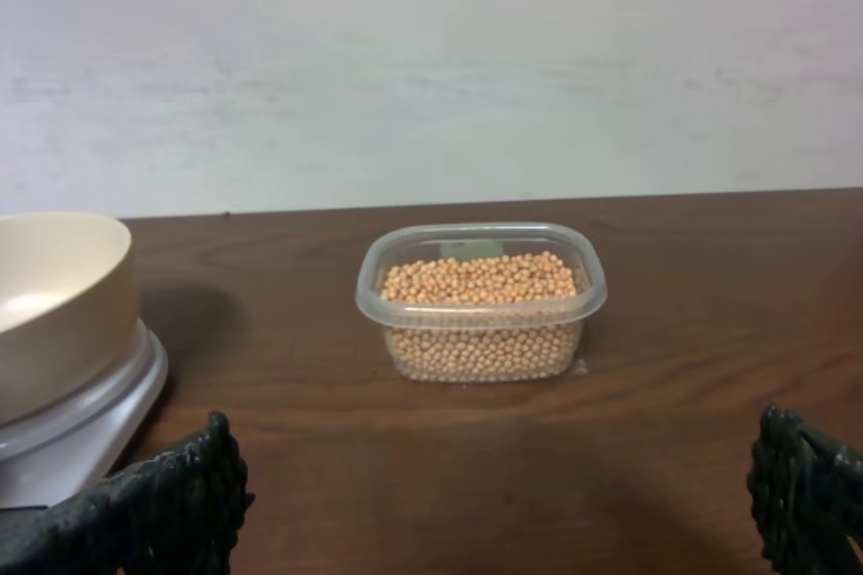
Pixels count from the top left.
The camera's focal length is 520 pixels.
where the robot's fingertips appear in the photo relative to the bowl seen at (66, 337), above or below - Below.
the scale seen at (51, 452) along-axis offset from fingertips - 140 millimetres.
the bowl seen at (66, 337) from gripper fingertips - 275 millimetres.
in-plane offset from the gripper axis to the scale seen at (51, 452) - Left by 236 millimetres, down by 126 millimetres.
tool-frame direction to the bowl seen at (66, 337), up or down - Down.
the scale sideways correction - Left by 236 millimetres.
